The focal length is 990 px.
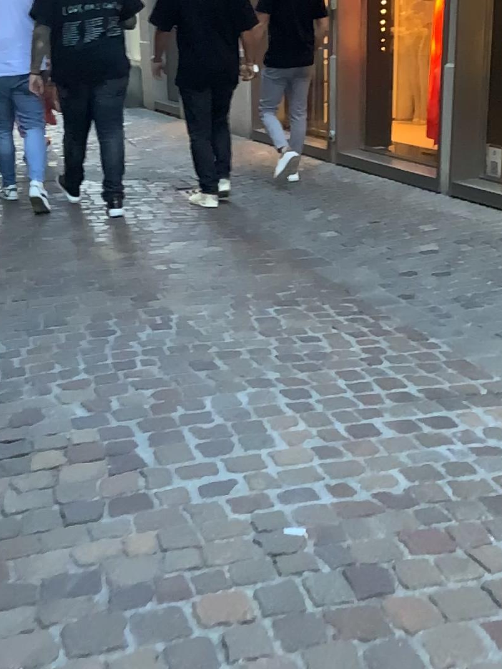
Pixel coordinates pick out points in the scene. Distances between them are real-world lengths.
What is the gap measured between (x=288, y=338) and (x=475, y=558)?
68.2 inches

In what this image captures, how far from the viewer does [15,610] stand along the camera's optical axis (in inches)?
83.5

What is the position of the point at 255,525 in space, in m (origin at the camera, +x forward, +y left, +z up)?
(2.41, -0.01, -0.46)

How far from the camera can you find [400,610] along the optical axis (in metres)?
2.06

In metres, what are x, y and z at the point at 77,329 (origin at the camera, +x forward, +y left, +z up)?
(4.04, 0.70, 0.02)

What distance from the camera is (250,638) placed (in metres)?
1.98

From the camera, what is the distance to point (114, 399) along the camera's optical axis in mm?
3269

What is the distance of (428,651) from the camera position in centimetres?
192

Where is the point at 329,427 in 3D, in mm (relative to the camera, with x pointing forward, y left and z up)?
(2993, -238, -280)

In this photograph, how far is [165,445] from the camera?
2.89 meters

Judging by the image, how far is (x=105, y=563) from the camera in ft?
7.48

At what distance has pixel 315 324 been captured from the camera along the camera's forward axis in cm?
405

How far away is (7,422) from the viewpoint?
3130mm
